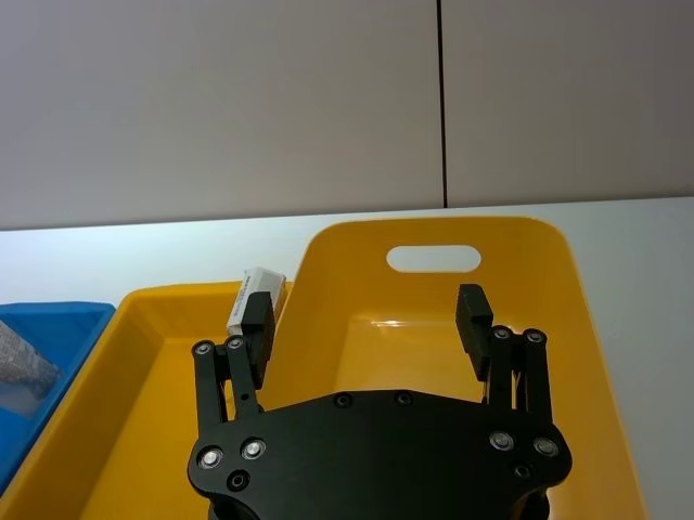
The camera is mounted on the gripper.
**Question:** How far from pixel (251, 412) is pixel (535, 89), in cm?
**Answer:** Approximately 42.0 centimetres.

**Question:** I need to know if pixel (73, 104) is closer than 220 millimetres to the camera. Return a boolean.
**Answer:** False

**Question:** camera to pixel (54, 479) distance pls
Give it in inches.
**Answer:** That's 12.4 inches.

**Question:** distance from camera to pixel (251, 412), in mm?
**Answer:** It's about 133 millimetres away.

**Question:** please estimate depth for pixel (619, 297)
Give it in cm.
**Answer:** Somewhere near 41.6 centimetres.

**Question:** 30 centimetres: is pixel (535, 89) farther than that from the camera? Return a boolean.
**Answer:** True

